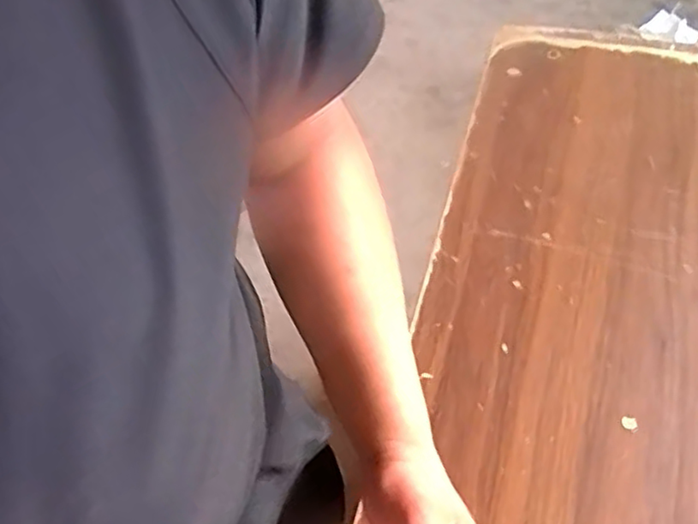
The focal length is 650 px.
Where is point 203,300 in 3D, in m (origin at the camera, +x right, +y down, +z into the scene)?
(-0.060, 0.018, 0.281)

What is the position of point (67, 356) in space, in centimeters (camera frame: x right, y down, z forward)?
(-9.9, 3.6, 23.8)

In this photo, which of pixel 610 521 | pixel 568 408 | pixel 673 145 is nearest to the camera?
pixel 610 521

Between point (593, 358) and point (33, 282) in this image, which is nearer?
point (33, 282)

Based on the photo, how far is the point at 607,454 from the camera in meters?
0.534

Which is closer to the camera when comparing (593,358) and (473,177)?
(593,358)

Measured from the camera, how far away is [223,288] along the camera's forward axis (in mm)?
291

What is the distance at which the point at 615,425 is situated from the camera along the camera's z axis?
551mm

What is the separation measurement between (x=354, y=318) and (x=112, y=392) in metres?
0.206

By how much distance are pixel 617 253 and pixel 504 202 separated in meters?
0.134

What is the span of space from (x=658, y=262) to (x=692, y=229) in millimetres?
61

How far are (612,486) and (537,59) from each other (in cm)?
54.0

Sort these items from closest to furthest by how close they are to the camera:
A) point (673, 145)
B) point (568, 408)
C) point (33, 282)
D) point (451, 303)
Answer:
1. point (33, 282)
2. point (568, 408)
3. point (451, 303)
4. point (673, 145)

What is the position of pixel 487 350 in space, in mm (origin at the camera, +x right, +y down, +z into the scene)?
(134, 88, 608)

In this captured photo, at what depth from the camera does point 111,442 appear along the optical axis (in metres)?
0.267

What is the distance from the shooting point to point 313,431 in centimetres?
57.9

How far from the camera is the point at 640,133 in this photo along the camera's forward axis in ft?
2.446

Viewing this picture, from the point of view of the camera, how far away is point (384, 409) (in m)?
0.415

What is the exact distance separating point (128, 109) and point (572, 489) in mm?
459

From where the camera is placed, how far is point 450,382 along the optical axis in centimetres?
59.2

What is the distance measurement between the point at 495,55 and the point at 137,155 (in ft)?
2.292

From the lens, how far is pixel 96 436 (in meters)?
0.260

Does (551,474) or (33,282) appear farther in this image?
(551,474)
